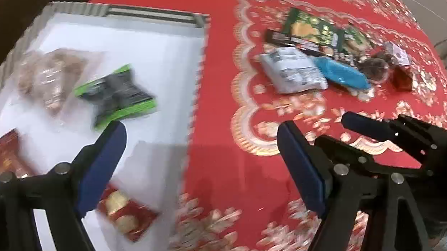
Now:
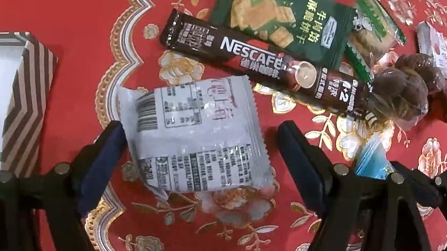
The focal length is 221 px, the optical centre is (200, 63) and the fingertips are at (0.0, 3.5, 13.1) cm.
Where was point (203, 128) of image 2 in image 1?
[300, 61]
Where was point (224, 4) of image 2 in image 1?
[287, 25]
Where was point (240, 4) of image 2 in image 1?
[295, 25]
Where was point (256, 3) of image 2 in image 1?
[302, 25]
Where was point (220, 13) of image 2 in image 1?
[286, 29]
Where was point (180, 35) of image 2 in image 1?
[273, 36]
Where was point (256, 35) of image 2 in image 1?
[304, 39]
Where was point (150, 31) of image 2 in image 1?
[255, 33]
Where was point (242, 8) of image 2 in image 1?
[296, 27]
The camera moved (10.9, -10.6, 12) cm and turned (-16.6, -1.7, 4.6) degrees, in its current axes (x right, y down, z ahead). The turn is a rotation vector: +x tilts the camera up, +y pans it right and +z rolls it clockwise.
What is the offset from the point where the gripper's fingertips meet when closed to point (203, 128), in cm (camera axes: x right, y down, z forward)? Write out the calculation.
Same point in image 1: (300, 61)
Lens distortion: small
Without the rotation = (300, 61) rotated by (16.6, 1.7, -4.6) degrees = (310, -15)
Disparity in y = -15 - 128 = -143 px
Pixels from centre = -15 - 63 = -78 px
Depth = (focal length * move down - pixels from centre * move ahead) / disparity = (221 * (-10.6) - (-78) * 12) / (-143) = (-2342.6 - (-936)) / (-143) = -1406.6 / (-143) = 9.8 cm
Right of the camera = (x - centre x) * depth / focal length = (203 - 200) * 9.8 / 221 = 0.1 cm
Down from the camera = (y - centre y) * depth / focal length = (128 - 63) * 9.8 / 221 = 2.9 cm
Offset = (right, down, depth) - fingertips = (0.1, 2.9, 9.8) - (0.0, 3.5, 13.1) = (0.1, -0.6, -3.3) cm
If I closed now, would that point be between the fingertips? maybe
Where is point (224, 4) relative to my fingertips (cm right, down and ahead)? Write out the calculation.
Same point in image 1: (287, 25)
Lens distortion: too large to triangulate
Depth by eye ~ 14.4 cm
Right of the camera ~ 1.6 cm
Down from the camera ~ -4.0 cm
Offset = (right, down, depth) - fingertips = (1.6, -4.0, 14.4) - (0.0, 3.5, 13.1) = (1.6, -7.5, 1.3) cm
If I closed now, would that point be between the fingertips? no
